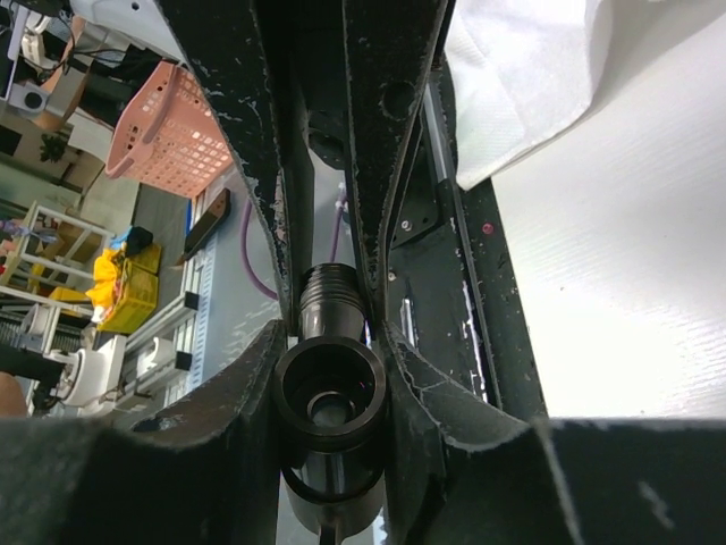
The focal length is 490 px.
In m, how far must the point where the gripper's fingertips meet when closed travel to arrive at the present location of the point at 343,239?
0.437

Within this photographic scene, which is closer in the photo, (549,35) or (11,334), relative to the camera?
(549,35)

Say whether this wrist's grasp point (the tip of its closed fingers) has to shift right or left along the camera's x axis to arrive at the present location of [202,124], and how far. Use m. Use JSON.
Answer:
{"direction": "left", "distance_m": 0.264}

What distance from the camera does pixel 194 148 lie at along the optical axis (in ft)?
2.833

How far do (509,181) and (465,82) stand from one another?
144mm

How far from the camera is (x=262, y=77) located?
107 mm

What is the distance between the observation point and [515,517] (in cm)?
3.9

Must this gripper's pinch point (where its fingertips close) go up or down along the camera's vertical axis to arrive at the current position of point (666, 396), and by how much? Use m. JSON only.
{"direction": "down", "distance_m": 0.057}

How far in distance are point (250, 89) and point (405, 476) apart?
0.086 m

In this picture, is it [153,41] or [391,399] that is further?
[153,41]

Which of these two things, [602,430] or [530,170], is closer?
[602,430]

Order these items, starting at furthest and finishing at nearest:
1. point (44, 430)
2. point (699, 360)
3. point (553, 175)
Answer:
1. point (553, 175)
2. point (699, 360)
3. point (44, 430)

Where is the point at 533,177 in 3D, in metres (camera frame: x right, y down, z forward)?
(0.142, -0.079, 0.418)

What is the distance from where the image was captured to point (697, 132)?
1.102 feet

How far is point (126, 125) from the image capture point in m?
0.994

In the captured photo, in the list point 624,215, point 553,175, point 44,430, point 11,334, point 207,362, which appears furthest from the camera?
point 11,334

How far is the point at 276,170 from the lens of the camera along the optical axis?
4.90 inches

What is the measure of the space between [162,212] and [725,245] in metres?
3.861

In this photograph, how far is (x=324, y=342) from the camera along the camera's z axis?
0.380ft

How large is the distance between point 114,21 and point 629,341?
1.417 ft

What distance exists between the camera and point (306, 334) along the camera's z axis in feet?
0.434

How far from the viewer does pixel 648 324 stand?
319mm

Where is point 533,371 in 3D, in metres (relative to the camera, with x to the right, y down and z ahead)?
(0.124, 0.073, 0.365)

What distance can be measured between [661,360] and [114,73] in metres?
1.425

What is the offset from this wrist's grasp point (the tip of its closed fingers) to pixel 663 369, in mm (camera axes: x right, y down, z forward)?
(191, 42, 156)

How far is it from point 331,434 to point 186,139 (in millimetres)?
842

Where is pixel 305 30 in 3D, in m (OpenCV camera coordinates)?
(-0.013, -0.054, 0.109)
